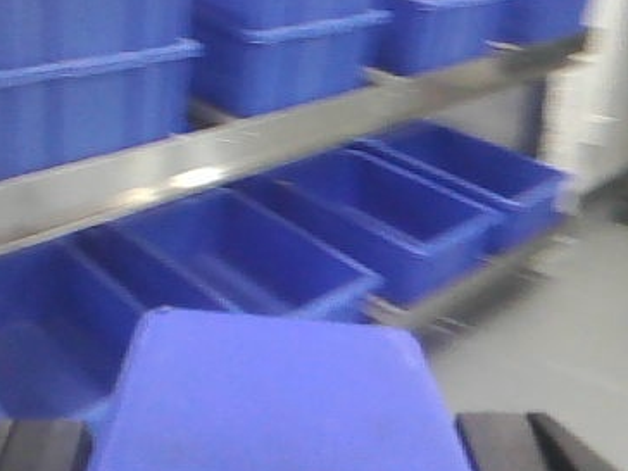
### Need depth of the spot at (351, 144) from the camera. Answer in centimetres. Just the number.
226.6

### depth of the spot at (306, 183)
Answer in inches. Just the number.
84.6

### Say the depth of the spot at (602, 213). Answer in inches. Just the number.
126.4

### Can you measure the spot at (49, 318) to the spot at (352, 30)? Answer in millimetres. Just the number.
830

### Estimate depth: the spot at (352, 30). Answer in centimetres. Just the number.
149.4

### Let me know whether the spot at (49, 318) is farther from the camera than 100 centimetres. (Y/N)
Y

